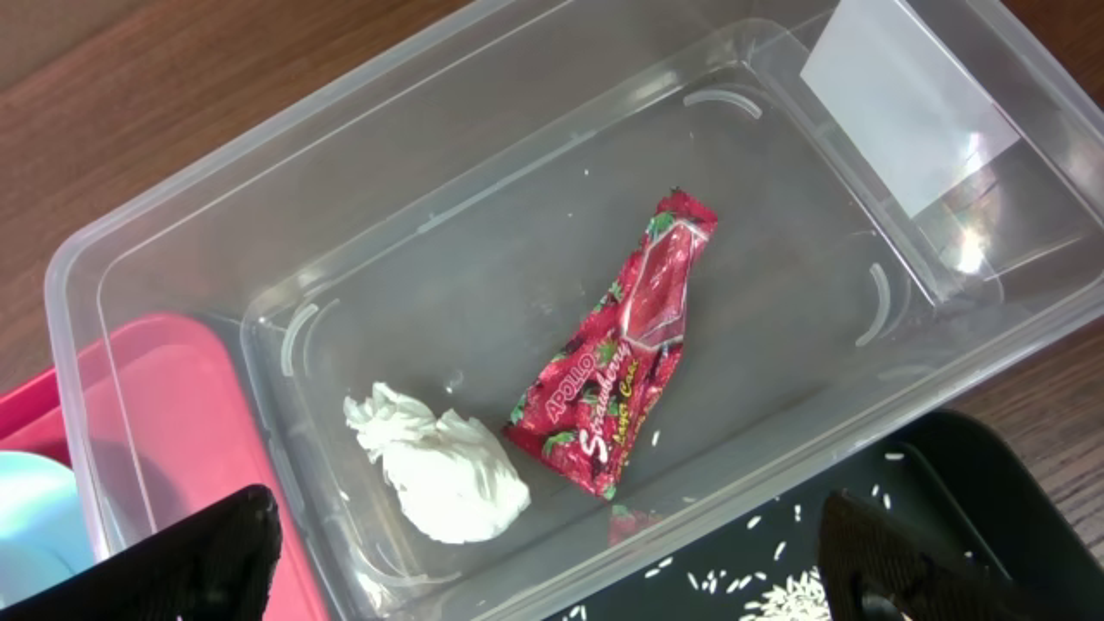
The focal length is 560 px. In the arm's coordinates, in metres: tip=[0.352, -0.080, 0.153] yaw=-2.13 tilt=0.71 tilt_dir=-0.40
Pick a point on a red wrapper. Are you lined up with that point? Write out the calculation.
Red wrapper: at (592, 395)
Spot straight below the gripper: (594, 482)
Offset right in the image: about 0.001 m
Offset up in the image: about 0.036 m
Image right, in the arm's axes = (cos(yaw), sin(yaw)) = (cos(-2.13), sin(-2.13)) = (-0.531, -0.848)
Image up, in the arm's axes = (-sin(yaw), cos(yaw)) = (0.848, -0.531)
Move = offset right * image right + offset up * image up = 0.001 * (-0.531, -0.848) + 0.036 * (0.848, -0.531) = (0.030, -0.020) m
Goal = tip + move = (0.352, -0.080) + (0.030, -0.020) = (0.382, -0.100) m
Distance to move = sqrt(0.030^2 + (-0.020)^2) = 0.036 m
Lined up (within 0.02 m)? 0.036 >= 0.02, so no
